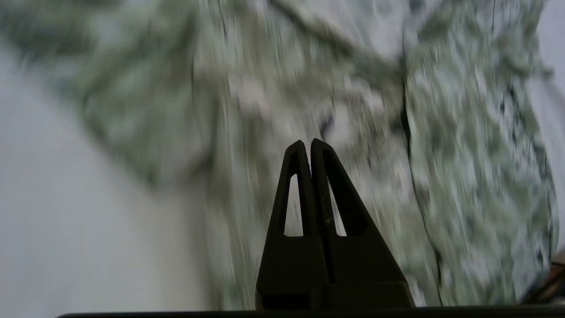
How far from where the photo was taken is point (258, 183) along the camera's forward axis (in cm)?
22.8

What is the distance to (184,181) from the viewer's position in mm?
215

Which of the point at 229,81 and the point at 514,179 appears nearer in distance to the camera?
the point at 229,81

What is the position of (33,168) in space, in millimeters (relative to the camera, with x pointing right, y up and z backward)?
(-159, -4, -183)

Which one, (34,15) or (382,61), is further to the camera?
(382,61)

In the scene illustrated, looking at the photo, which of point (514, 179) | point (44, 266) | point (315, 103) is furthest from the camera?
point (514, 179)

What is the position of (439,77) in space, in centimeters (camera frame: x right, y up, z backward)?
(19.2, 10.3, -34.8)

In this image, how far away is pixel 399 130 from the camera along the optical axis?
0.309 metres

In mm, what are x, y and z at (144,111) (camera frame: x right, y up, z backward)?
(-101, 37, -211)

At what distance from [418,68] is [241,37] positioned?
0.698 feet

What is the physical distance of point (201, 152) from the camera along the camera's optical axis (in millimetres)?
217

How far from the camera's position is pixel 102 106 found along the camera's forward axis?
0.202 m

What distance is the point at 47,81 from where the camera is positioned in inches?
7.54

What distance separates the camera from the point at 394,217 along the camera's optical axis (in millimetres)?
296

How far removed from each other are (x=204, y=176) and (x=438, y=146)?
0.273 metres

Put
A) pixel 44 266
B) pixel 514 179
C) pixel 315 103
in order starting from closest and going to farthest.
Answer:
1. pixel 44 266
2. pixel 315 103
3. pixel 514 179

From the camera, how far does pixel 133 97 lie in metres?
0.209

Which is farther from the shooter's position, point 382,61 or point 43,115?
point 382,61

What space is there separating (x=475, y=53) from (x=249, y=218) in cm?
38.1

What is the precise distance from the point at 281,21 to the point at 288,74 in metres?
0.053

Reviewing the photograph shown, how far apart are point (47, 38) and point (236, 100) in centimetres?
13.2

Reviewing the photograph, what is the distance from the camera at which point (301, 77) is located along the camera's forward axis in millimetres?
258

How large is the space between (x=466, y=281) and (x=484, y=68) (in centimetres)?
28.2
